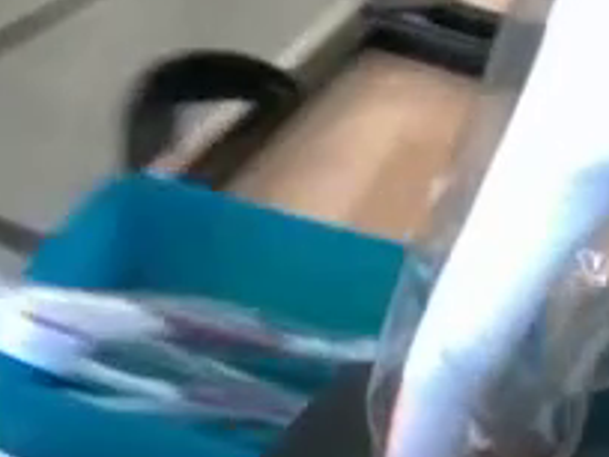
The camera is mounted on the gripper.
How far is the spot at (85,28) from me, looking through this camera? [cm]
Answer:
270.1
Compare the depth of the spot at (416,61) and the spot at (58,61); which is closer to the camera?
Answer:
spot at (416,61)
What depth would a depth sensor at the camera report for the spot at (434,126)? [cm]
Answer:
60.2
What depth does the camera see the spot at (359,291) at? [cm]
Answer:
39.3
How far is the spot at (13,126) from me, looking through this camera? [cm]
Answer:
226.0
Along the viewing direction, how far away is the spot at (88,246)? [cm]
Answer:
39.3
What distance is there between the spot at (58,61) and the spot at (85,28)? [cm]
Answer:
21.6
